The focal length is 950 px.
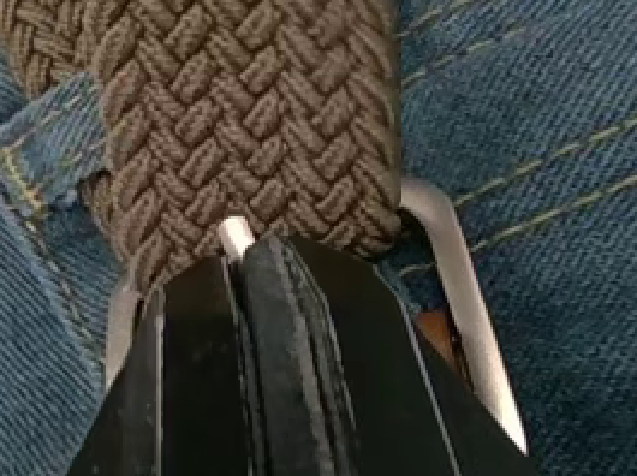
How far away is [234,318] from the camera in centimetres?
7.5

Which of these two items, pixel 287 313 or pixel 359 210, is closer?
pixel 287 313

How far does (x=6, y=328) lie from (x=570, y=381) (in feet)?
0.213

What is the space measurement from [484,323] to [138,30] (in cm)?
4.5

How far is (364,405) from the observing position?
67 mm

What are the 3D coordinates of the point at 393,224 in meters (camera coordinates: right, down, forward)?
(0.007, -0.001, 0.095)

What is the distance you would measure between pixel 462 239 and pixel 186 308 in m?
0.029

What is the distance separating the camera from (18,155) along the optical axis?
0.358ft

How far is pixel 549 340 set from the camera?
0.093 metres

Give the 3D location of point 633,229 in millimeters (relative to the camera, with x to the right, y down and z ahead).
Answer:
(30, -1, 93)

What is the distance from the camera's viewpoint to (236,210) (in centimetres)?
9.5

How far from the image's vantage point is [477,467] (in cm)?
6.6

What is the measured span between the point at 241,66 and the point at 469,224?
2.8 cm

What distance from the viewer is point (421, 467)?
64mm

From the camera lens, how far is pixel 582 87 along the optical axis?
0.321 ft

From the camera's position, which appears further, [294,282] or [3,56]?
[3,56]

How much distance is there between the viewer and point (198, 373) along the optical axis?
0.228ft

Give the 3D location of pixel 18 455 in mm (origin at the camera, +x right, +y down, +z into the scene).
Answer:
(-34, 25, 105)
